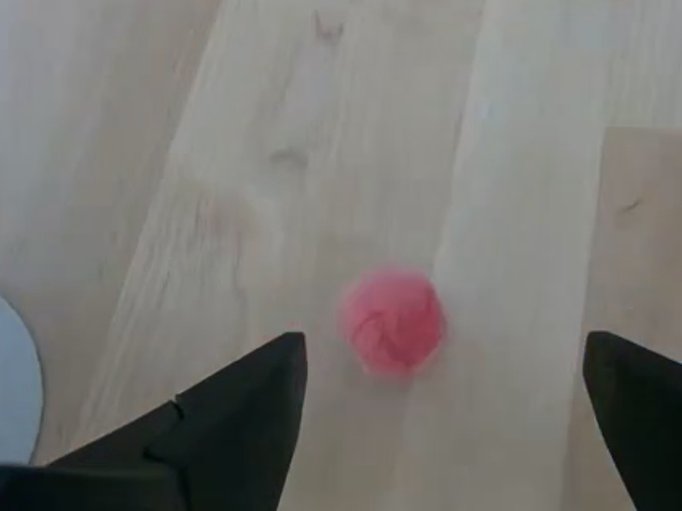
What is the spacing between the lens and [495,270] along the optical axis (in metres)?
0.16

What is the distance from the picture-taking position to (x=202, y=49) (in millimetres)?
193

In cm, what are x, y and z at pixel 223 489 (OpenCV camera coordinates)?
(-1.5, 3.0, 7.0)

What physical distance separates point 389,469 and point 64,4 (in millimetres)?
200

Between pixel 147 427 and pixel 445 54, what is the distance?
0.15m

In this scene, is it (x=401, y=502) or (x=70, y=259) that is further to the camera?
(x=70, y=259)

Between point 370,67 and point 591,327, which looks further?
point 370,67

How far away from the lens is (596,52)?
0.563 ft

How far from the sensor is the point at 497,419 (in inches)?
5.69

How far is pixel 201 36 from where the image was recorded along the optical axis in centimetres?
19.5

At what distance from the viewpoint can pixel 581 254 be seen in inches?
6.05

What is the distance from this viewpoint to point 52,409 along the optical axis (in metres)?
0.17

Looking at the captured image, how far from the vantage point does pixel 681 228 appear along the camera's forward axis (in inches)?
5.96

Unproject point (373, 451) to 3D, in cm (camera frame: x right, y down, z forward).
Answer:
(0.9, 5.5, 14.7)

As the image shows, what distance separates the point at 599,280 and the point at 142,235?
0.471 feet

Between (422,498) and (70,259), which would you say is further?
(70,259)

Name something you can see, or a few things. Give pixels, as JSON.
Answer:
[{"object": "small red fruit", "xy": [391, 323]}]

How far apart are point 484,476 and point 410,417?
0.03 m
